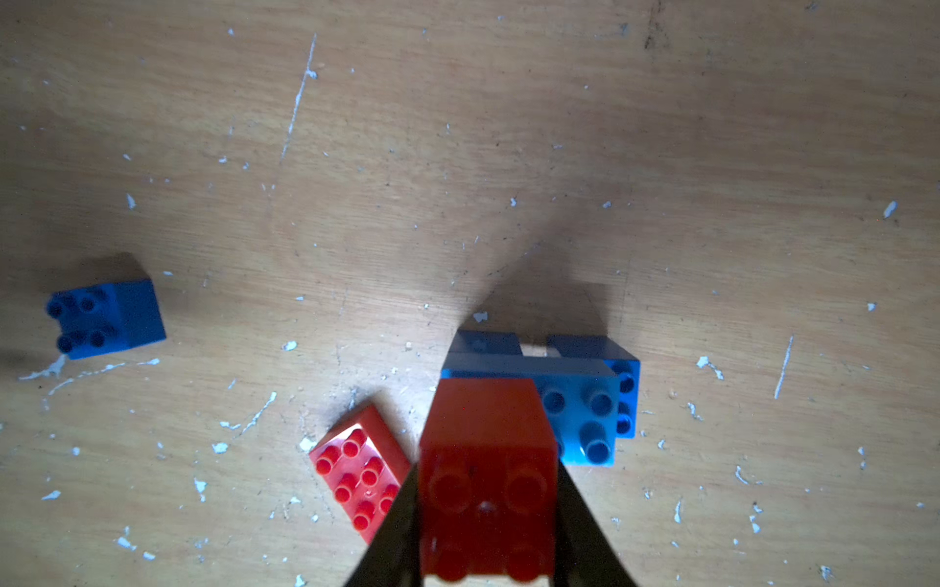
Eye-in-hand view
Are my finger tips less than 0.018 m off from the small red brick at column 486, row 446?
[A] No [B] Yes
A
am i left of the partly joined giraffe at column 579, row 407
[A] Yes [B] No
A
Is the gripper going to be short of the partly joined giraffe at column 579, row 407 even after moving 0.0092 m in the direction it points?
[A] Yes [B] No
A
